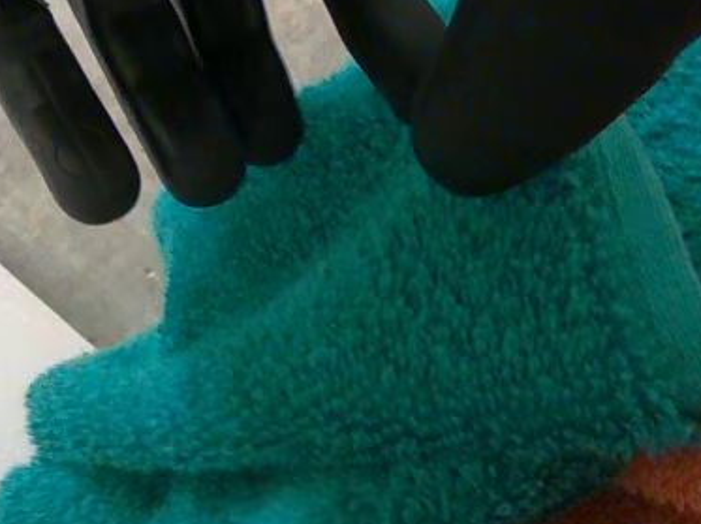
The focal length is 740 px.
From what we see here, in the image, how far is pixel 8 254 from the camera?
44.5cm

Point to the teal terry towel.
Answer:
(406, 357)

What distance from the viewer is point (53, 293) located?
17.77 inches

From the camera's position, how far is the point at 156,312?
461 millimetres

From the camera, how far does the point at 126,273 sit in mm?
456

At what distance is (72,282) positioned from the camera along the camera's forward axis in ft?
1.485

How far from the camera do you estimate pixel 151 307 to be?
46.1 cm

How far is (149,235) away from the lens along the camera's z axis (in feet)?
1.489

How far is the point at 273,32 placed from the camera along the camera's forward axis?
1.466ft
